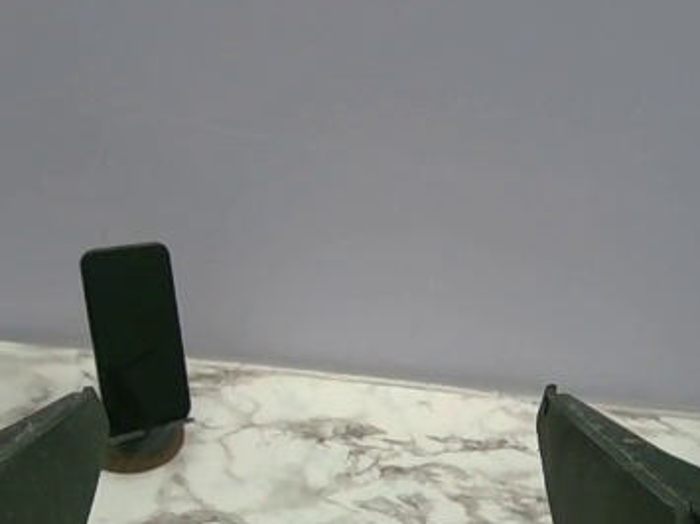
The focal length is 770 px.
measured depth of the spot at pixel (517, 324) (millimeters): 791
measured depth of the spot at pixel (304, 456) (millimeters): 681
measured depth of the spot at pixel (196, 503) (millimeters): 609
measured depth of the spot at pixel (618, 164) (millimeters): 710
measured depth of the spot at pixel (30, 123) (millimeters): 652
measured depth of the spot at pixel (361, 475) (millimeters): 673
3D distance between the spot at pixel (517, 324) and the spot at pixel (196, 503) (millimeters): 371
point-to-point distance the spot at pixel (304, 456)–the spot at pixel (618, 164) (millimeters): 388
